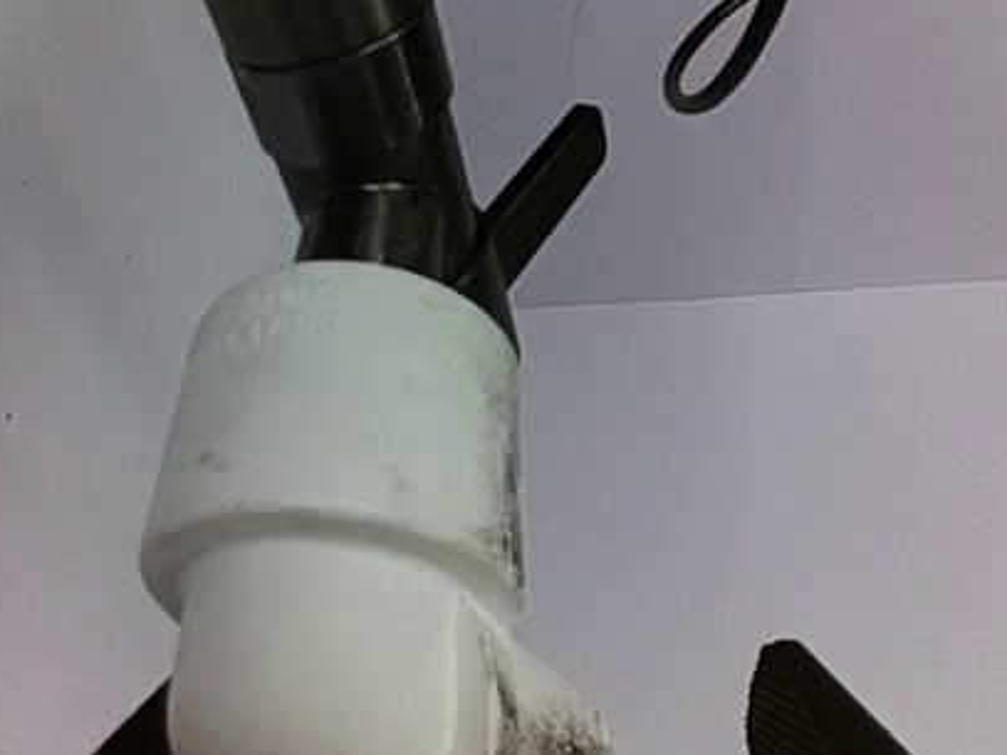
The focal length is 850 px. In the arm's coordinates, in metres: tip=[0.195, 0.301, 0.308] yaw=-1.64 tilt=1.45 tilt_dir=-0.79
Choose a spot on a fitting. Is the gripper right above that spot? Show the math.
Fitting: pixel (347, 506)
Where the gripper would land: left of the picture
Error right in the picture ~ -0.042 m (as if seen from straight overhead; perspective puts the point's pixel right of the landing spot)
Error up in the picture ~ 0.018 m
Picture right, in the arm's axes = (cos(yaw), sin(yaw)) = (cos(-1.64), sin(-1.64)) = (-0.069, -0.998)
Picture up, in the arm's axes = (-sin(yaw), cos(yaw)) = (0.998, -0.069)
Move = error right * picture right + error up * picture up = -0.042 * (-0.069, -0.998) + 0.018 * (0.998, -0.069) = (0.021, 0.041) m
New position = tip + move = (0.195, 0.301) + (0.021, 0.041) = (0.216, 0.342) m
Distance to move = sqrt(0.021**2 + 0.041**2) = 0.046 m
Lined up (within 0.02 m)? 0.046 >= 0.02, so no
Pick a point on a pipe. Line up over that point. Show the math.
Pipe: pixel (347, 33)
Where the gripper would land: left of the picture
Error right in the picture ~ -0.032 m (as if seen from straight overhead; perspective puts the point's pixel right of the landing spot)
Error up in the picture ~ 0.071 m
Picture right, in the arm's axes = (cos(yaw), sin(yaw)) = (cos(-1.64), sin(-1.64)) = (-0.069, -0.998)
Picture up, in the arm's axes = (-sin(yaw), cos(yaw)) = (0.998, -0.069)
Move = error right * picture right + error up * picture up = -0.032 * (-0.069, -0.998) + 0.071 * (0.998, -0.069) = (0.073, 0.027) m
New position = tip + move = (0.195, 0.301) + (0.073, 0.027) = (0.268, 0.328) m
Distance to move = sqrt(0.073**2 + 0.027**2) = 0.078 m
Lined up before the move (within 0.02 m)? 0.078 >= 0.02, so no
